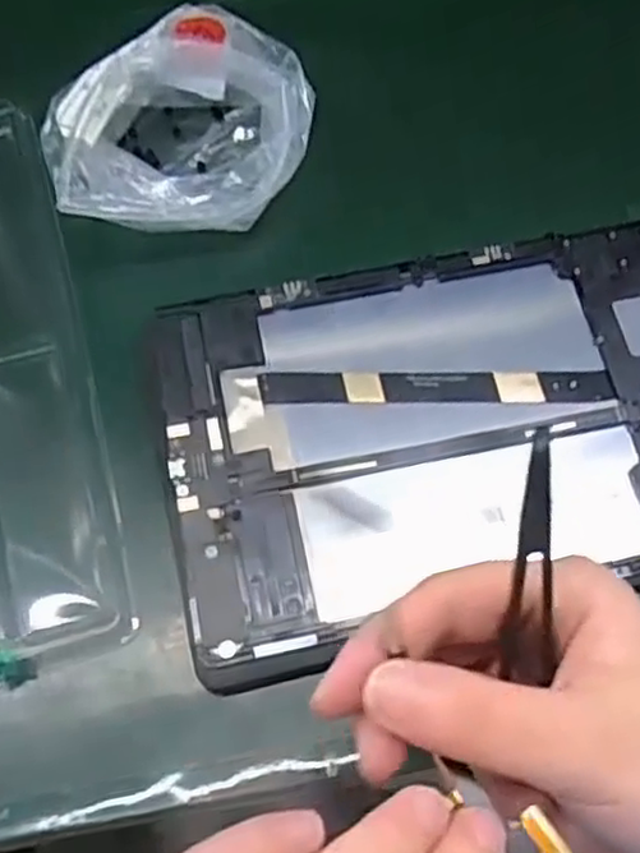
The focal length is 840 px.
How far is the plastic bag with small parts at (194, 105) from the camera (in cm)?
38.9
